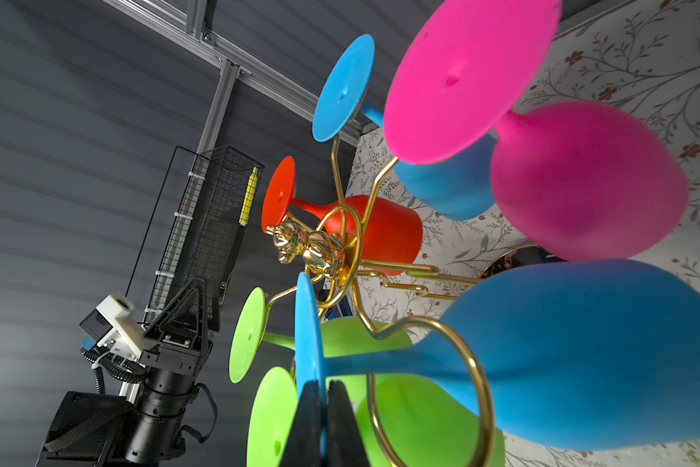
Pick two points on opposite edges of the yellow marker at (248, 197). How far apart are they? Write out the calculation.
Physical size ≈ 11.7 cm
Endpoints: (242, 225), (256, 168)
Size in the image = sqrt((256 - 242)^2 + (225 - 168)^2) = 59 px
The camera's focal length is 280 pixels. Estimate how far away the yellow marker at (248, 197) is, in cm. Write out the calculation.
Distance = focal length * physical size / size in the image = 280 * 11.7 / 59 = 55.5 cm
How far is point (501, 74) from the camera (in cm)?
9.9
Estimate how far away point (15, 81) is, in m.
0.513
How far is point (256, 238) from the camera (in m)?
0.729
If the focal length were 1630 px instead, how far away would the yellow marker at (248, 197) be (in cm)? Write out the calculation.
Distance = focal length * physical size / size in the image = 1630 * 11.7 / 59 = 323.2 cm
